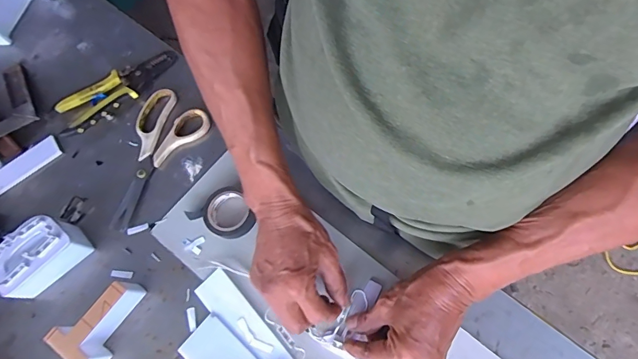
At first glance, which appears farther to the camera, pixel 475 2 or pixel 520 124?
pixel 520 124

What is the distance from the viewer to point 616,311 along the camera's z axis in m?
1.080

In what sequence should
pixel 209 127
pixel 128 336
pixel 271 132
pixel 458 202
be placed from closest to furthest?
pixel 458 202, pixel 271 132, pixel 128 336, pixel 209 127

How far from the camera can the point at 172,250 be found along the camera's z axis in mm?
506

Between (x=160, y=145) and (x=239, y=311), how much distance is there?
9.37 inches

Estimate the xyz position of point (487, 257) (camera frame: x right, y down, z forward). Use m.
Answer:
(0.148, 0.068, 0.343)

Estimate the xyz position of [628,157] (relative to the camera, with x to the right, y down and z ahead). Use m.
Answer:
(0.246, -0.018, 0.297)

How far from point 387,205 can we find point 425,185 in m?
0.054

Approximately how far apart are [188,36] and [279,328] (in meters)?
0.303

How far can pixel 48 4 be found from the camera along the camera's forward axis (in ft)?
2.207

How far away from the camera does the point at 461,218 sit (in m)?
0.316

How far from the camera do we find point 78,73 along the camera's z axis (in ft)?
1.998

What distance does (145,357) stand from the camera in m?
0.474

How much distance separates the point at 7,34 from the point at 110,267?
41.3 cm

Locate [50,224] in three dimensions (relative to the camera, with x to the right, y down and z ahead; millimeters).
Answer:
(-291, 49, 484)

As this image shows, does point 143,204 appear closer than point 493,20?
No

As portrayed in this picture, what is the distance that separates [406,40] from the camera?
24.9cm

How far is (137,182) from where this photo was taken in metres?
0.538

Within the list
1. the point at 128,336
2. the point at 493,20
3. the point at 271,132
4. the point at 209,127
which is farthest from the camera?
the point at 209,127

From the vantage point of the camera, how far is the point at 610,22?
0.177 meters

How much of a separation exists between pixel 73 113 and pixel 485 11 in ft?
1.854

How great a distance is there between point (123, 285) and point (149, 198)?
0.113m

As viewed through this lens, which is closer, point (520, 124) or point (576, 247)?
point (520, 124)
